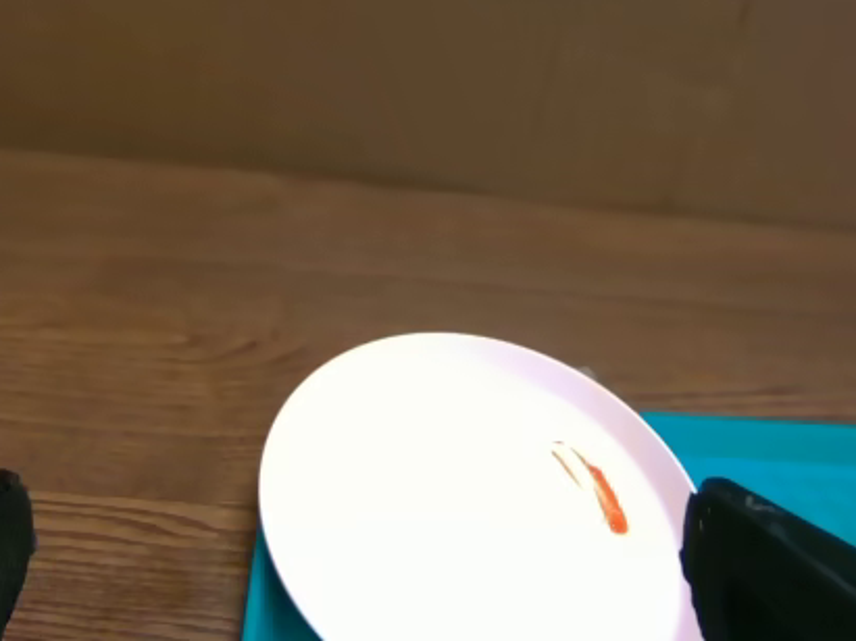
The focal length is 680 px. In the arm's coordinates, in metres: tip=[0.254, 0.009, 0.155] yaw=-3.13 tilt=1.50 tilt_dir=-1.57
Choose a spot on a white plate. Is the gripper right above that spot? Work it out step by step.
White plate: at (442, 537)
Where the gripper would land: below the picture
Gap right in the picture ~ 0.056 m
Gap up in the picture ~ 0.126 m
Picture right, in the arm's axes = (cos(yaw), sin(yaw)) = (cos(-3.13), sin(-3.13)) = (-1.000, -0.012)
Picture up, in the arm's axes = (-sin(yaw), cos(yaw)) = (0.012, -1.000)
Move = gap right * picture right + gap up * picture up = 0.056 * (-1.000, -0.012) + 0.126 * (0.012, -1.000) = (-0.054, -0.127) m
New position = tip + move = (0.254, 0.009) + (-0.054, -0.127) = (0.200, -0.118) m
Length of the move = sqrt((-0.054)**2 + (-0.127)**2) = 0.138 m
Lined up (within 0.02 m)? 0.138 >= 0.02, so no
